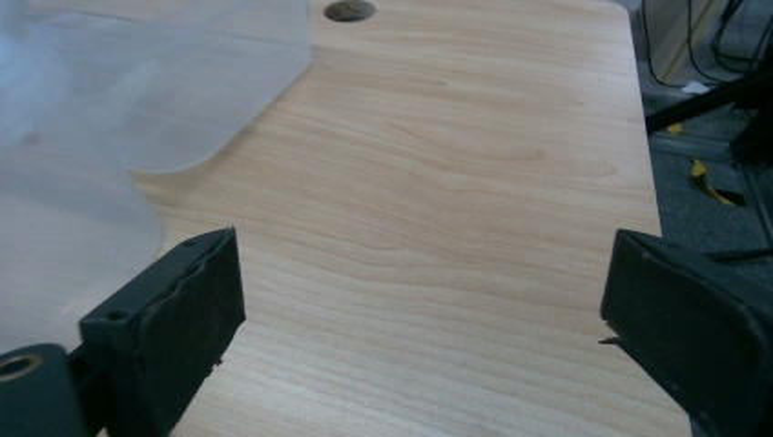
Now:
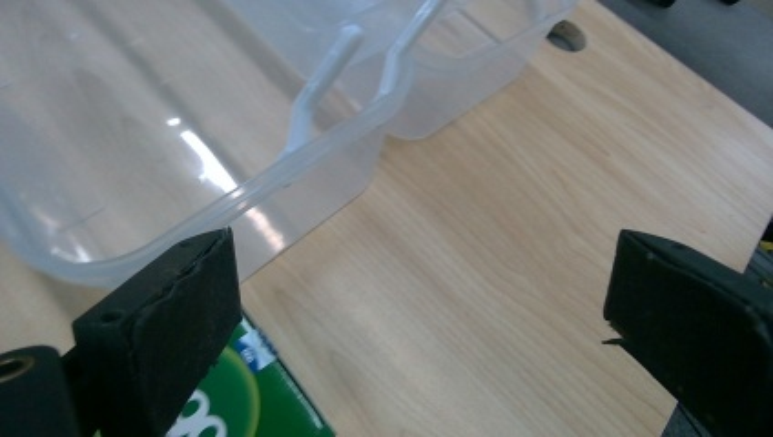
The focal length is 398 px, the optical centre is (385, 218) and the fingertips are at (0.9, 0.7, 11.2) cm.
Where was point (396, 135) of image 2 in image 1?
[159, 170]
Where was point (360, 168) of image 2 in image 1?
[138, 229]
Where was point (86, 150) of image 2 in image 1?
out of view
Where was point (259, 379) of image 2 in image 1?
out of view
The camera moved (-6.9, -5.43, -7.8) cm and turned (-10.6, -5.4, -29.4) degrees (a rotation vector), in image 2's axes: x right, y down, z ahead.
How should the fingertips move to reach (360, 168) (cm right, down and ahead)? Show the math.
Same point in image 1: (138, 229)
Lens distortion: small
With the camera's turn undone = (138, 229) rotated by (10.6, 5.4, 29.4) degrees = (221, 46)
Shift in x = 221 − 360 = -139 px
Pixels from centre = 221 − 385 = -164 px
Depth = (focal length × move right − pixels from centre × move ahead) ÷ shift = (398 × (-6.9) − (-164) × (-7.8)) ÷ (-139) = (-2746.2 − 1279.2) ÷ (-139) = -4025.4 ÷ (-139) = 29.0 cm
Right of the camera = (x − centre x) × depth ÷ focal length = (360 − 385) × 29.0 ÷ 398 = -1.8 cm
Down from the camera = (y − centre y) × depth ÷ focal length = (168 − 218) × 29.0 ÷ 398 = -3.6 cm
Offset = (right, down, depth) − fingertips = (-1.8, -3.6, 29.0) − (0.9, 0.7, 11.2) = (-2.7, -4.3, 17.8) cm
Would closing now pinch that exact spot? no
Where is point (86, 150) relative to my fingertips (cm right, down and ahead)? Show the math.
Same point in image 1: out of view, so can't triangulate
Depth ≈ 26.7 cm
Right of the camera ≈ -20.3 cm
Down from the camera ≈ -4.6 cm
Offset = (right, down, depth) − fingertips = (-20.3, -4.6, 26.7) − (0.9, 0.7, 11.2) = (-21.2, -5.3, 15.5) cm
Would closing now pinch that exact spot? no
